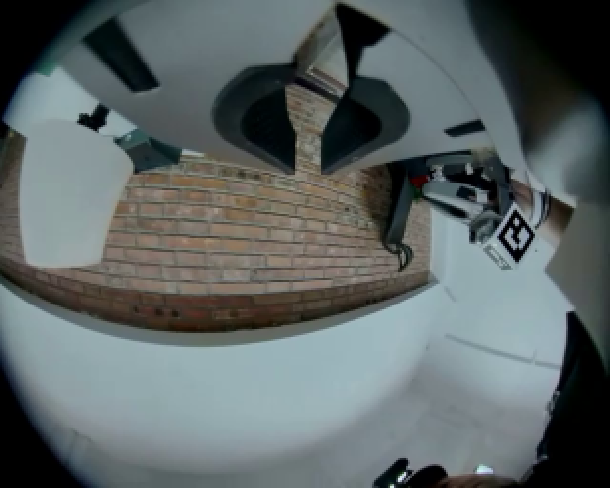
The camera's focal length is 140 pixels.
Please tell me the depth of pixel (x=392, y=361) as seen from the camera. 94.6 cm
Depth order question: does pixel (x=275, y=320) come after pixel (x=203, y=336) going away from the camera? Yes
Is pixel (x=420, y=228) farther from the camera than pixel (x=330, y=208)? Yes
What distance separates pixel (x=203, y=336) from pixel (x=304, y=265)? 53.7 cm
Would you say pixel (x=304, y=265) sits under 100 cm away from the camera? Yes
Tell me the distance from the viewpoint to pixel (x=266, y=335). 52.3 cm
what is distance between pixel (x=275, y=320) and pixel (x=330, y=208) 63.8 cm
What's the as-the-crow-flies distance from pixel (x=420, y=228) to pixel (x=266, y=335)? 170.0 cm
